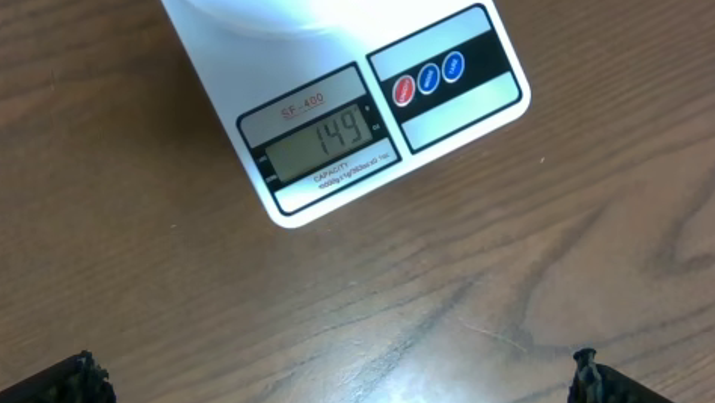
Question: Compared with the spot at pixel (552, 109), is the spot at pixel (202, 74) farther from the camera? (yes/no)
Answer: no

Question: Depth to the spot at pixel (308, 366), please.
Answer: 25.5 cm

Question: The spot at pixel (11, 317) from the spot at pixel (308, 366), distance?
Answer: 15.6 cm

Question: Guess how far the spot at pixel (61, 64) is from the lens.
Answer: 25.8 cm

